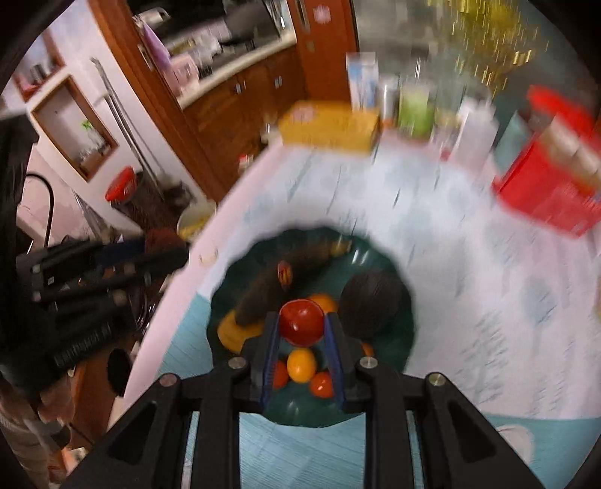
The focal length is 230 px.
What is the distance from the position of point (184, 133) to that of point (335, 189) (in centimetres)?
87.1

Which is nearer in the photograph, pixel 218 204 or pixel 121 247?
pixel 121 247

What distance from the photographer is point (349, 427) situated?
0.652 feet

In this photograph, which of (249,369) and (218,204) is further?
(218,204)

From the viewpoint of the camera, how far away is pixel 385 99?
1.105 ft

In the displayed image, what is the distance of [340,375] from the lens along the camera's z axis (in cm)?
7.8

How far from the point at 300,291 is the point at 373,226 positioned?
0.443 ft

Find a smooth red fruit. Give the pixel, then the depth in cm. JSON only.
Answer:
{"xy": [301, 323], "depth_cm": 11.8}

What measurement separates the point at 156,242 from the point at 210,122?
1.158m

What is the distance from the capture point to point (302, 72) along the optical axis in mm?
1480

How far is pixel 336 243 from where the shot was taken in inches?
10.97

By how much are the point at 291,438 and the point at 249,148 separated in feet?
4.953

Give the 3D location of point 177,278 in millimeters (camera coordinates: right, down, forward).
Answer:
(-199, 31, 330)

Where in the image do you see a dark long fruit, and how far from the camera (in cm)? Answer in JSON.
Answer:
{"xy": [274, 290], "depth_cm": 23.6}

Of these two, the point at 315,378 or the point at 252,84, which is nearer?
the point at 315,378

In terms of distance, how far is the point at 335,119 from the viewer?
37.0 centimetres

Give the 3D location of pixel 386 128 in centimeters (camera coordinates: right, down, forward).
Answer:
(17.3, -26.7, 39.4)

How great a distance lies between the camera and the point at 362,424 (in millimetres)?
198

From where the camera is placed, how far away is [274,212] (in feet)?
1.148
